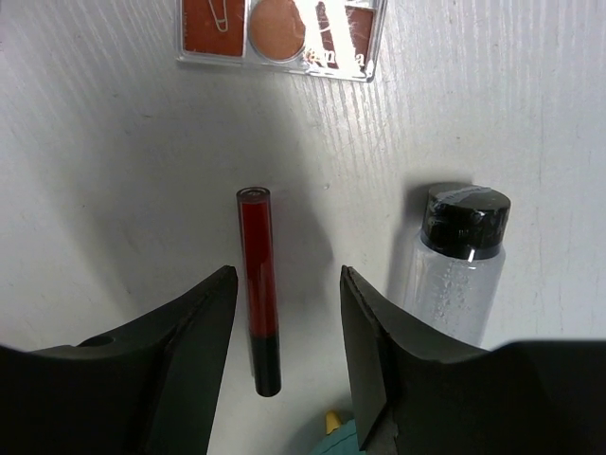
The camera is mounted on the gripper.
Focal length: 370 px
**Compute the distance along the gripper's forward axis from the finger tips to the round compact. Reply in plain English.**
Along where the gripper points, the separation between its tips and the round compact is 4.4 centimeters.

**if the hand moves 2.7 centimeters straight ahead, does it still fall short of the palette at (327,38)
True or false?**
true

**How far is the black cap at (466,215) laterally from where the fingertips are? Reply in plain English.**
Laterally, the black cap at (466,215) lies away from the gripper tips by 6.3 centimeters to the right.

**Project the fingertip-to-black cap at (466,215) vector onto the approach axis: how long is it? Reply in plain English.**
Only counting the approach direction, the black cap at (466,215) is forward of the fingertip plane by 0.5 centimeters.

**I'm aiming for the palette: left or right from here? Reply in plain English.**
Compared with the jaws, the palette is off to the right.

